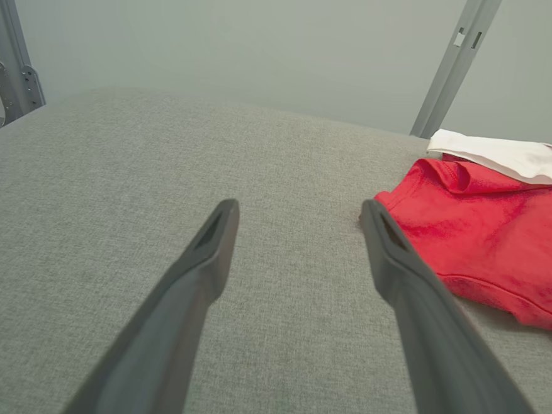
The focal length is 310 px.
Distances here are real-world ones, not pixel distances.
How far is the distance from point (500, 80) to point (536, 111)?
0.447ft

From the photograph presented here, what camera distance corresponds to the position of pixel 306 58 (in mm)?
675

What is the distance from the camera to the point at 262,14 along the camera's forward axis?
62.6 centimetres

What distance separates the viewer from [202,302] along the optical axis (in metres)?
0.079

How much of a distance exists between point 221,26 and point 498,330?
70.5 centimetres

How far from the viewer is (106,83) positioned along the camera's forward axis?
2.463 feet

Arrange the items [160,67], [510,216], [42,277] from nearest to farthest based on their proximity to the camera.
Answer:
[42,277], [510,216], [160,67]

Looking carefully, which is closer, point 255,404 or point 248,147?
point 255,404

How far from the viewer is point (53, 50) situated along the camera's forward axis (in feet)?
2.319

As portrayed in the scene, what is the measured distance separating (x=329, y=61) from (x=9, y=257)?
2.182ft

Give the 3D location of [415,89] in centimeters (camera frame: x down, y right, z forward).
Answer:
(-27.9, 33.0, 69.5)

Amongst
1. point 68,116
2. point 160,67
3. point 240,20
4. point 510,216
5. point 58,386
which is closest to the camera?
point 58,386

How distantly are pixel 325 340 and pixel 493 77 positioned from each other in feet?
2.549

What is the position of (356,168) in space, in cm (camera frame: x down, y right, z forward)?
(-4.2, 8.8, 32.9)

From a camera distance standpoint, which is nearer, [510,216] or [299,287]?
[299,287]

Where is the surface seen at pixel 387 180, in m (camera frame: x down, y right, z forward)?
(-0.029, 0.119, 0.322)

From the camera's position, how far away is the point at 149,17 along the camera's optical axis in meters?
0.648

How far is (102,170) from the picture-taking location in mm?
276

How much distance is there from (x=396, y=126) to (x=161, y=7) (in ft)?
1.984

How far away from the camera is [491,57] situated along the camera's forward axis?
64.2cm

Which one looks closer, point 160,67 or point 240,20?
point 240,20

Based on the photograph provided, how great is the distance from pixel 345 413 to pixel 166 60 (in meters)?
0.761

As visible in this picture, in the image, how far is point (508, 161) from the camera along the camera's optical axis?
298 millimetres
